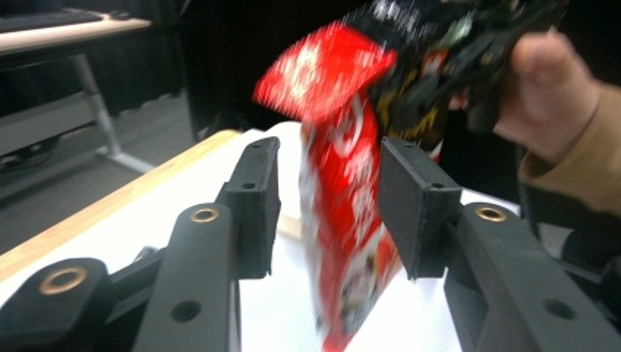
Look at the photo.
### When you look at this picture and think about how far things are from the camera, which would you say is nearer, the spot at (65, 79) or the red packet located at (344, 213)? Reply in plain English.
Looks like the red packet located at (344, 213).

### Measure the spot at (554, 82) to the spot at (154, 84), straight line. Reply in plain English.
Around 101.2 in.

